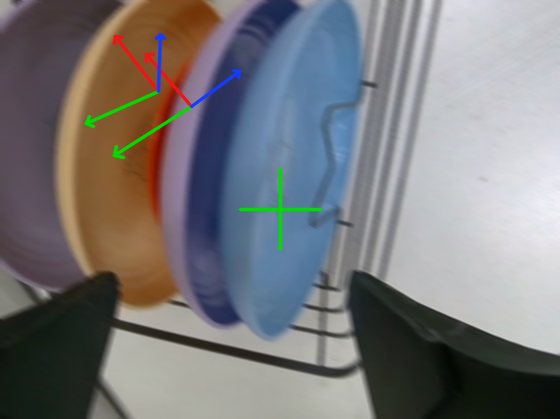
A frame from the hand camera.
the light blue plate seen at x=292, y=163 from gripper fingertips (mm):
130
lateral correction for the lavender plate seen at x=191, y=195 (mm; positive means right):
-17
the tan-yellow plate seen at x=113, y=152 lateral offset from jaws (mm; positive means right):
-67
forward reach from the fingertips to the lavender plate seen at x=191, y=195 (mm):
43
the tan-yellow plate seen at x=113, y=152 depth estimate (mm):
233
